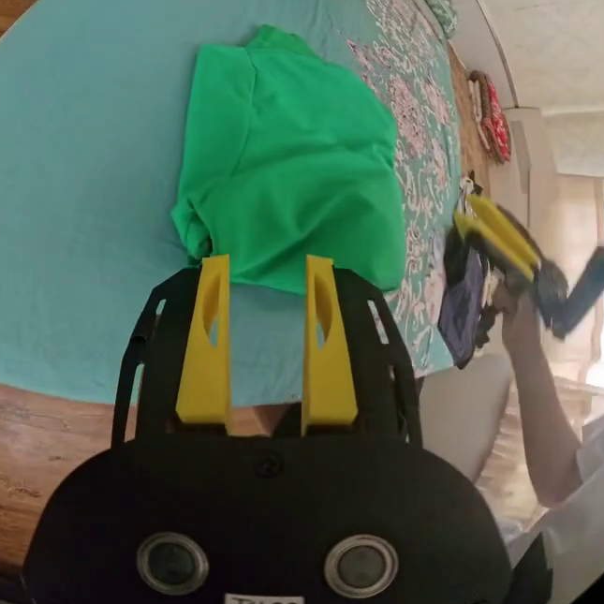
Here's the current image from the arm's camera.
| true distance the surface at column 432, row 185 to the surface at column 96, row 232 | 722 mm |
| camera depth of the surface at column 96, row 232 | 154 mm |
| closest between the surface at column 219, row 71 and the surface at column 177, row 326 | The surface at column 177, row 326 |
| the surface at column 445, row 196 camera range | 696 mm |
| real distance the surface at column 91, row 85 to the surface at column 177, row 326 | 224 mm |
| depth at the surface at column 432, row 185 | 610 mm |
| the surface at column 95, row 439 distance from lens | 547 mm |
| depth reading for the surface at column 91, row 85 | 120 mm |
